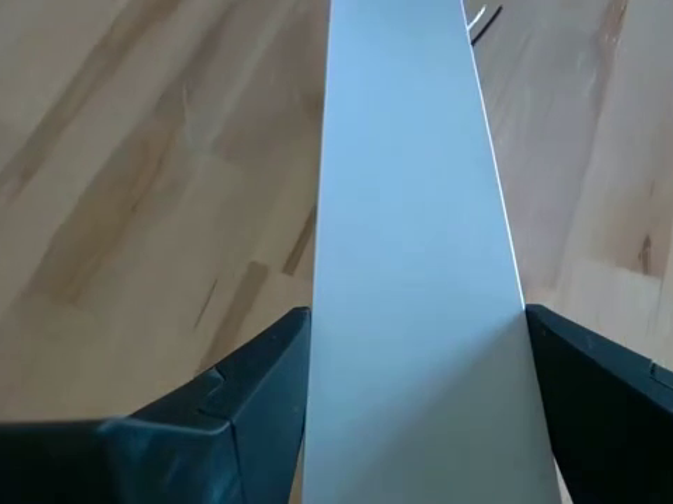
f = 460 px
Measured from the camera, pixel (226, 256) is 21.0 centimeters away.
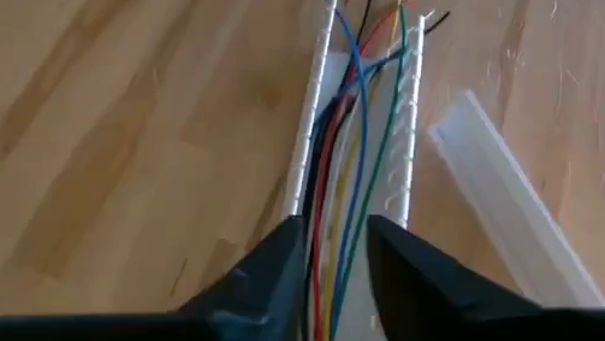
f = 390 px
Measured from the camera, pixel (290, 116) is 22.6 centimeters away.
